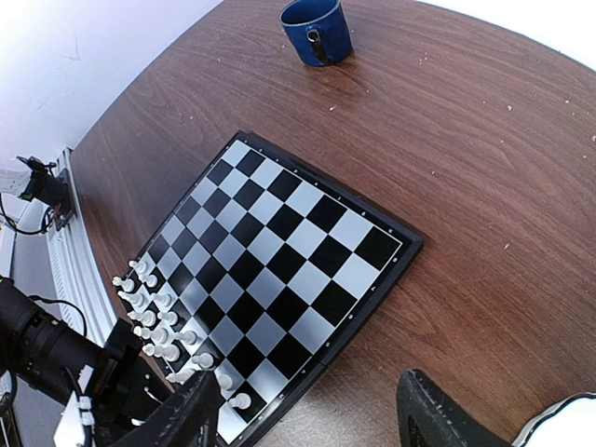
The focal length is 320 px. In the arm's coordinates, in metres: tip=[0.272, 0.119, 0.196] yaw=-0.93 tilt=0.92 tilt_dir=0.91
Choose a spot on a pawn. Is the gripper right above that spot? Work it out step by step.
Pawn: at (127, 284)
Going straight down, the gripper lands at: (378, 373)
Error right in the picture ≈ -0.307 m
Error up in the picture ≈ 0.100 m
Picture right, in the arm's axes = (cos(yaw), sin(yaw)) = (cos(-0.93), sin(-0.93)) = (0.598, -0.802)
Picture up, in the arm's axes = (-sin(yaw), cos(yaw)) = (0.802, 0.598)
Move = error right × picture right + error up × picture up = -0.307 × (0.598, -0.802) + 0.100 × (0.802, 0.598) = (-0.103, 0.306) m
New position = tip + move = (0.272, 0.119) + (-0.103, 0.306) = (0.169, 0.425) m
Length of the move = √((-0.103)² + 0.306²) = 0.323 m
Lined up (within 0.02 m)? 0.323 ≥ 0.02, so no
